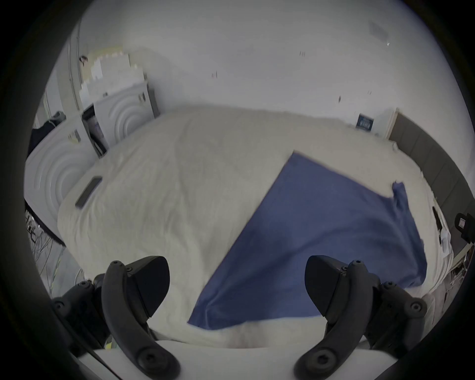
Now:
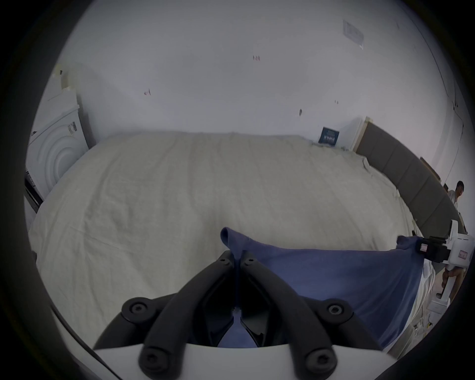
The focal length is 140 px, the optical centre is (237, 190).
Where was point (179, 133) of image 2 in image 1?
[242, 108]
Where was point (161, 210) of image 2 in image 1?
[243, 141]
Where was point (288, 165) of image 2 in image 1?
[328, 133]
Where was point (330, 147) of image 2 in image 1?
[365, 131]
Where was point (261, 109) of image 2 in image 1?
[307, 95]
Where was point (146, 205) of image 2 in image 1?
[231, 138]
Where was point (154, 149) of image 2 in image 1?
[226, 114]
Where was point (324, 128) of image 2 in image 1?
[360, 115]
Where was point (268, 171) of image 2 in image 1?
[314, 133]
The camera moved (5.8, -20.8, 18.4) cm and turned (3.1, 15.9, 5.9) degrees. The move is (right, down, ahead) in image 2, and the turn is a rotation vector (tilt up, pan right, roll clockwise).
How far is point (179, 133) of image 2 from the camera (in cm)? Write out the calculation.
Same point in image 1: (242, 108)
Lens distortion: too large to triangulate
Estimated depth ≈ 73.0 cm
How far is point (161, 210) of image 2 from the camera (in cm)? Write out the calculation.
Same point in image 1: (243, 141)
Lens distortion: too large to triangulate
Estimated depth ≈ 32.9 cm
